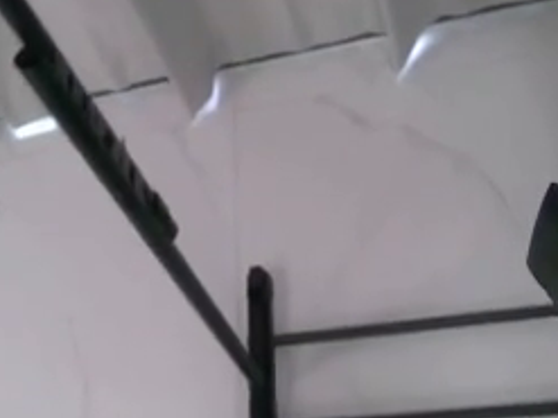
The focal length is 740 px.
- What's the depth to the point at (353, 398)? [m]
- About 1.10m.
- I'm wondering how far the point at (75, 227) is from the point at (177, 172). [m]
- About 0.22m.
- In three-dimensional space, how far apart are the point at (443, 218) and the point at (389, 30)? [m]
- About 0.34m.
